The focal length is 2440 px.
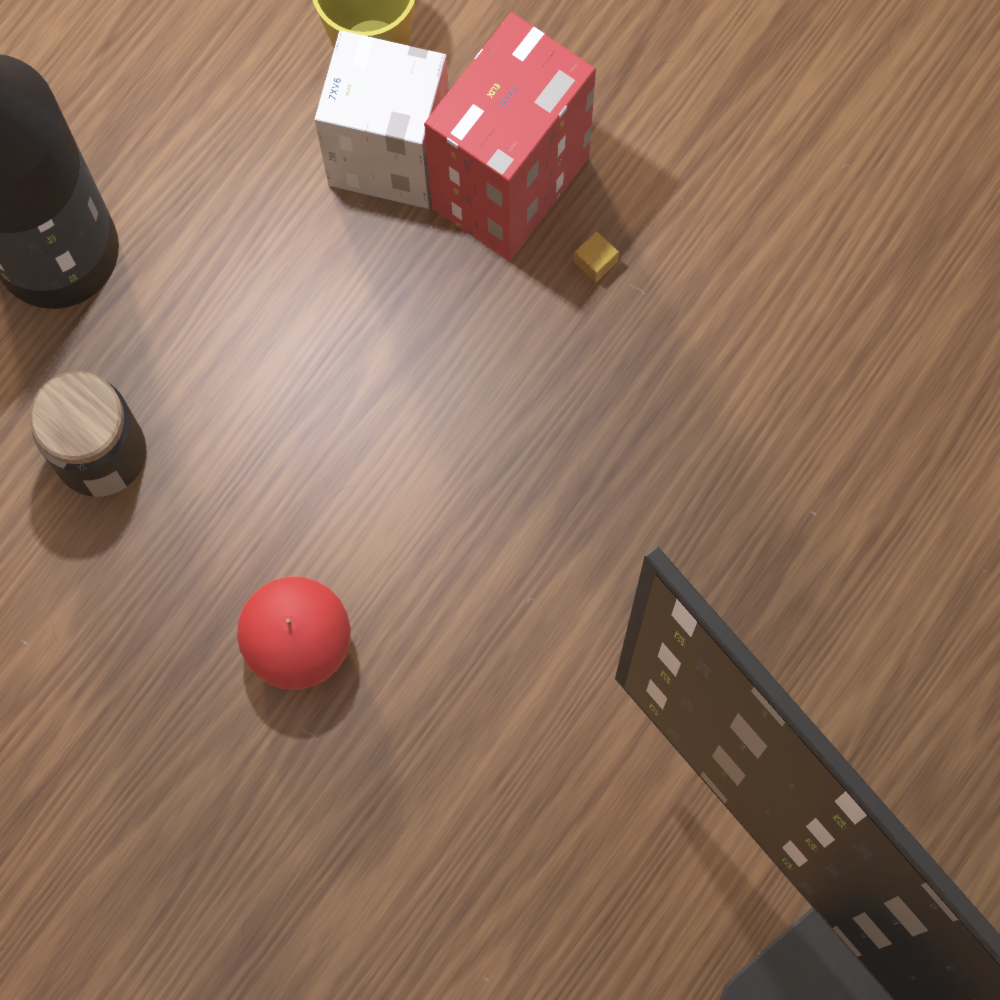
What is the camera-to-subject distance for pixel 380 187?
1686 millimetres

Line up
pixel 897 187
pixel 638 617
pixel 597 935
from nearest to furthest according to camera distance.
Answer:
pixel 638 617 < pixel 597 935 < pixel 897 187

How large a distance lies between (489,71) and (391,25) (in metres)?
0.10

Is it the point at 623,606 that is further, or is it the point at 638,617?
the point at 623,606

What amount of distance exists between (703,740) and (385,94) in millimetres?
488

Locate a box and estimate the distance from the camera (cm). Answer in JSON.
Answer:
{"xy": [379, 117], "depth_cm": 159.1}

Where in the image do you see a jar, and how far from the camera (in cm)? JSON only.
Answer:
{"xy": [87, 433], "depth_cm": 156.7}

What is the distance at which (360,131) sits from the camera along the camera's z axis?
5.222 feet

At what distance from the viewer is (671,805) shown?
1607mm

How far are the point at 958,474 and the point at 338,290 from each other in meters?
0.44

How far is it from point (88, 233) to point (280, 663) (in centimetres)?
31.2

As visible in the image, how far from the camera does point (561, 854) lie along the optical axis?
160.0 cm

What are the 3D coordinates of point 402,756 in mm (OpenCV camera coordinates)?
(-65, 170, 1616)

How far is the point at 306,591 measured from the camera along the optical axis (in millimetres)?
1580

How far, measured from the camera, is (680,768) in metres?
1.61

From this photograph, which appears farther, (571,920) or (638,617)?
(571,920)

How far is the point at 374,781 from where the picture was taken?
1612 mm

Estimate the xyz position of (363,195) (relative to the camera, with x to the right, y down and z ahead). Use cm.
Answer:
(-9.6, -21.3, 170.8)

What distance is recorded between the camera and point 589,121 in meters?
1.64
